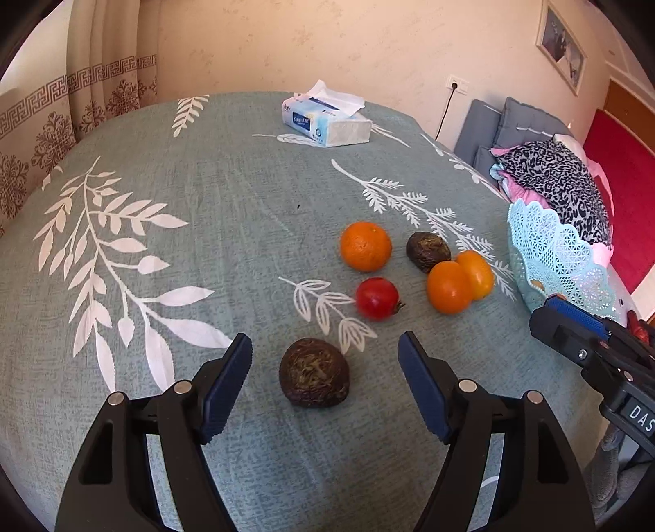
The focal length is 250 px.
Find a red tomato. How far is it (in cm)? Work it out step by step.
Position in the image: (376, 296)
Edges: (357, 308), (396, 288)
Size in the image = sqrt((396 - 357)^2 + (308 - 288)^2) = 44 px
Actual size ≈ 2.9 cm
Distance from the camera = focal length * actual size / size in the image = 250 * 2.9 / 44 = 16.5 cm
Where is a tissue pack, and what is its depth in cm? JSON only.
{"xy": [317, 119], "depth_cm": 30.7}
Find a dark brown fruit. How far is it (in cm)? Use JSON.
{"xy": [315, 374], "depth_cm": 11.9}
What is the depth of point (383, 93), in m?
1.018
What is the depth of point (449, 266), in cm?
17.6
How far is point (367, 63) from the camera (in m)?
0.873
